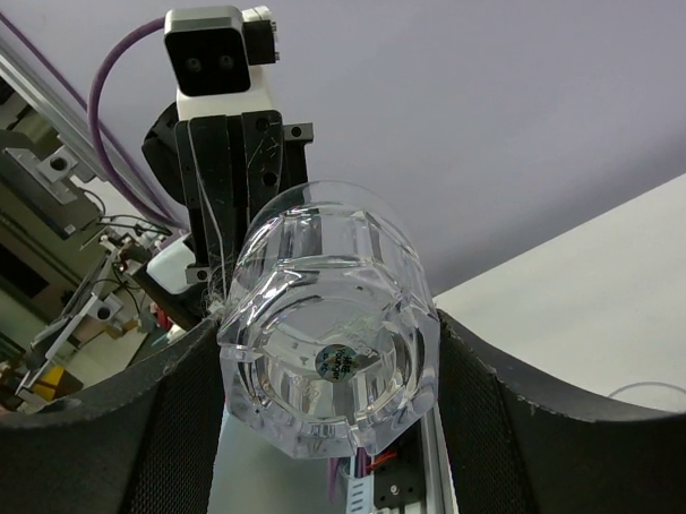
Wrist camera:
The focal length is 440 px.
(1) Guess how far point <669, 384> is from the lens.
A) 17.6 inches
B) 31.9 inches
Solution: A
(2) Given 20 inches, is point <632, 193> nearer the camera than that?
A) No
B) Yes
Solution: A
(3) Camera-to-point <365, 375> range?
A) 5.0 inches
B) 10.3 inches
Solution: A
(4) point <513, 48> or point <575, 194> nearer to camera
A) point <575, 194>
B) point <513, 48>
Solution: B
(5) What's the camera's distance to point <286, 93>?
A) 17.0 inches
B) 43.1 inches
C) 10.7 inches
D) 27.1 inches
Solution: D
